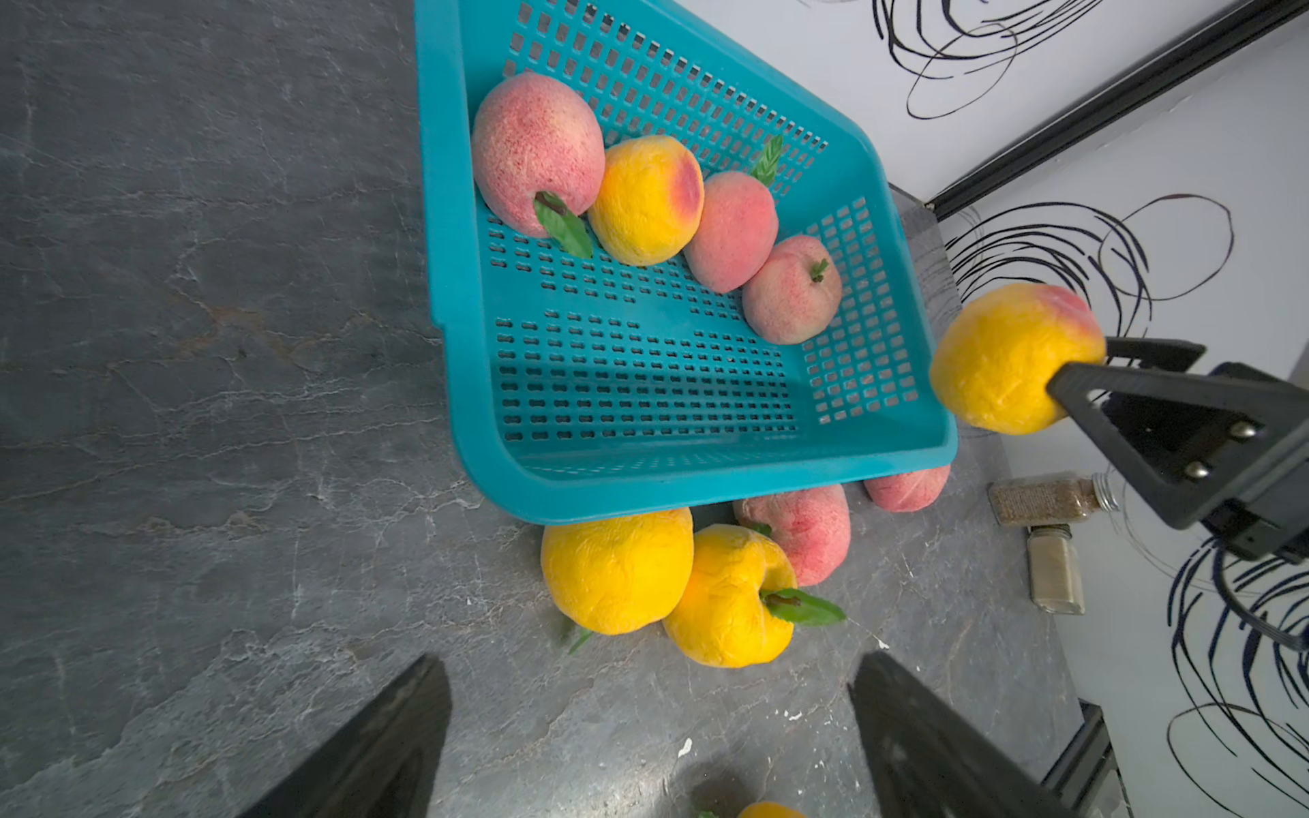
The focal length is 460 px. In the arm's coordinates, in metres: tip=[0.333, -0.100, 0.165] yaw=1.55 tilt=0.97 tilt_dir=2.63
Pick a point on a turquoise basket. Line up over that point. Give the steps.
Turquoise basket: pixel (624, 404)
Spot straight below the gripper: (460, 626)
Error right in the picture ≈ 0.087 m
Error up in the picture ≈ 0.124 m
Picture right, in the arm's axes = (cos(yaw), sin(yaw)) = (cos(1.55), sin(1.55)) = (0.021, 1.000)
Picture up, in the arm's axes = (-sin(yaw), cos(yaw)) = (-1.000, 0.021)
Move = error right × picture right + error up × picture up = 0.087 × (0.021, 1.000) + 0.124 × (-1.000, 0.021) = (-0.122, 0.090) m
Target = tip + move = (0.333, -0.100) + (-0.122, 0.090) = (0.211, -0.010) m
Length of the move = √((-0.122)² + 0.090²) = 0.152 m
Already lined up (within 0.02 m)? 0.152 ≥ 0.02, so no
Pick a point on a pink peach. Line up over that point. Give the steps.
Pink peach: pixel (538, 140)
Spot straight below the gripper: (460, 626)
Error right in the picture ≈ -0.008 m (measured parallel to the ground, though from here the point appears right of the landing spot)
Error up in the picture ≈ 0.211 m
Picture right, in the arm's axes = (cos(yaw), sin(yaw)) = (cos(1.55), sin(1.55)) = (0.021, 1.000)
Picture up, in the arm's axes = (-sin(yaw), cos(yaw)) = (-1.000, 0.021)
Move = error right × picture right + error up × picture up = -0.008 × (0.021, 1.000) + 0.211 × (-1.000, 0.021) = (-0.211, -0.004) m
Target = tip + move = (0.333, -0.100) + (-0.211, -0.004) = (0.122, -0.104) m
Length of the move = √((-0.211)² + (-0.004)²) = 0.211 m
Already lined up (within 0.02 m)? 0.211 ≥ 0.02, so no
